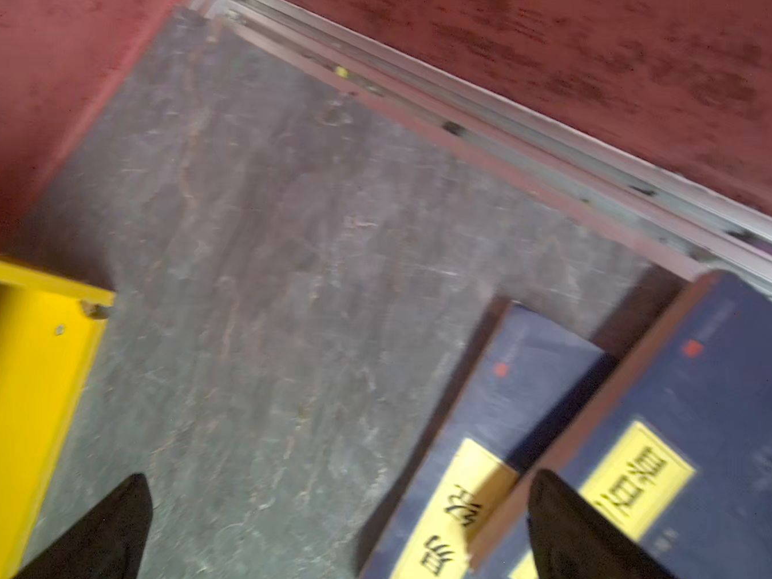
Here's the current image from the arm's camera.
Q1. How far forward, along the gripper's axis, is the navy book located at (541, 369) from the tips of the jaws?
A: 29.3cm
B: 17.8cm
C: 6.6cm
D: 10.9cm
A1. D: 10.9cm

Q2. The navy book located at (541, 369), left of the hand or right of it?
A: left
B: right
A2. B: right

